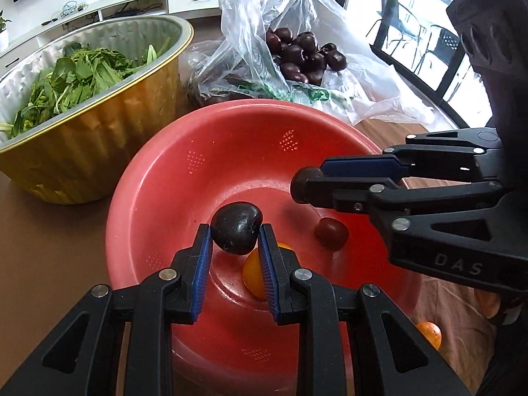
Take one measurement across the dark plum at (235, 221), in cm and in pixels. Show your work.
Actual size ≈ 2.9 cm
Edges: (227, 252), (242, 201)
Size in pixels = √((242 - 227)² + (252 - 201)²) = 53 px
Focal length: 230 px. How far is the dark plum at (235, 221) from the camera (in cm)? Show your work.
Distance from the camera = focal length × actual size / size in pixels = 230 × 2.9 / 53 = 12.6 cm
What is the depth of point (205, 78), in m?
0.222
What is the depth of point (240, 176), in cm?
18.8
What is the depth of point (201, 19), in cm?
162.0
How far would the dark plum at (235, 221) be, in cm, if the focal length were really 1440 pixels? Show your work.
Distance from the camera = focal length × actual size / size in pixels = 1440 × 2.9 / 53 = 78.8 cm
